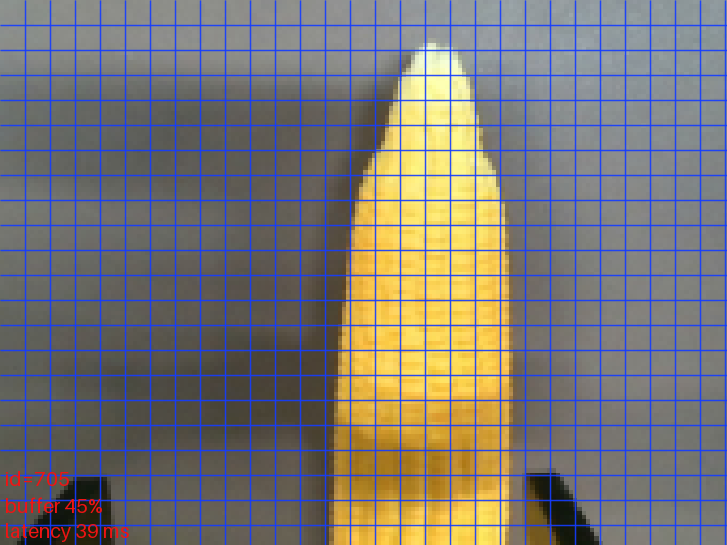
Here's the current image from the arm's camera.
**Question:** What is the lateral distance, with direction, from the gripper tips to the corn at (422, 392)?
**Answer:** Right 2.5 centimetres

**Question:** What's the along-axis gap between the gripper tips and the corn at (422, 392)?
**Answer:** Approximately 0.8 centimetres

